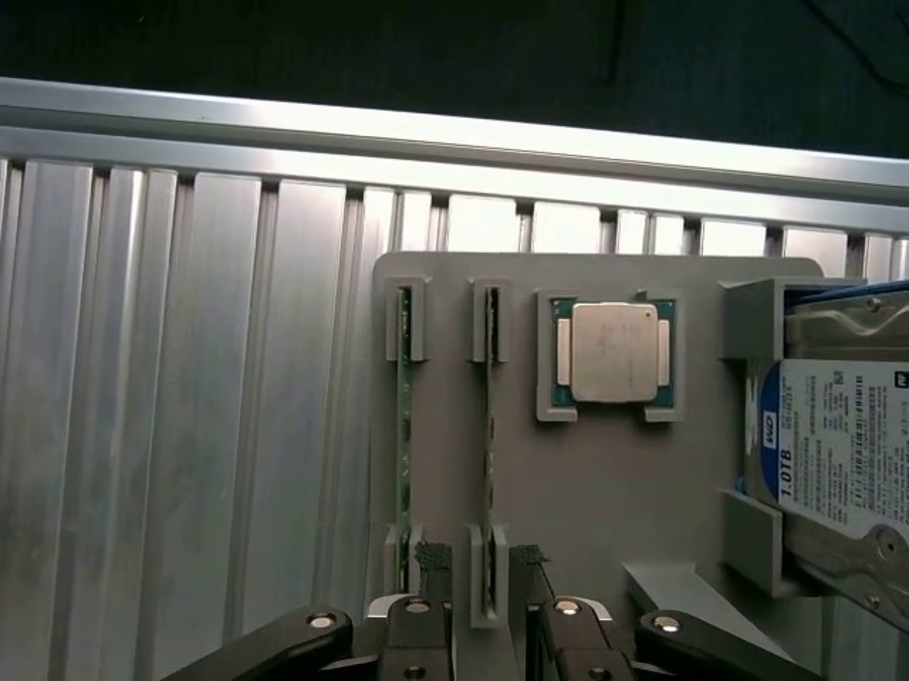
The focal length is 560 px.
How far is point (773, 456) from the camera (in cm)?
22.7
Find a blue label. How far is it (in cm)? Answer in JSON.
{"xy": [769, 414], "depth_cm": 23.0}
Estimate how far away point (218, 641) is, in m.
0.252
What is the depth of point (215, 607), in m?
0.252
